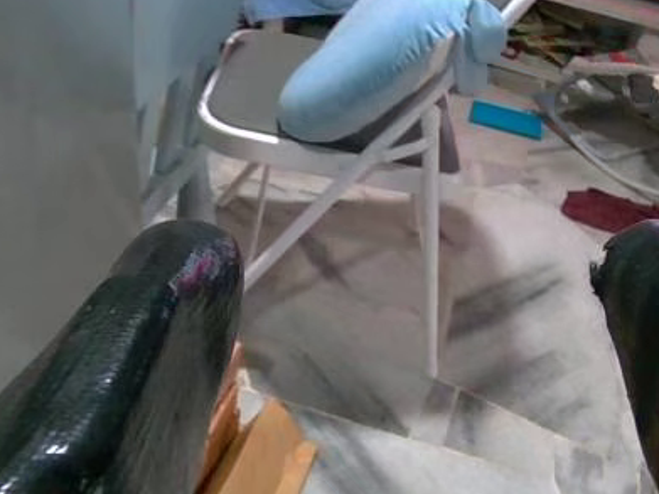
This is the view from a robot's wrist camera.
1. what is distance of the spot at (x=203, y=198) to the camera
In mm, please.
roughly 1165 millimetres
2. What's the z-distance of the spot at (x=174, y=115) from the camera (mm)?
roughly 939 millimetres
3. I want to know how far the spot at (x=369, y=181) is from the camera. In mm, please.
roughly 919 millimetres
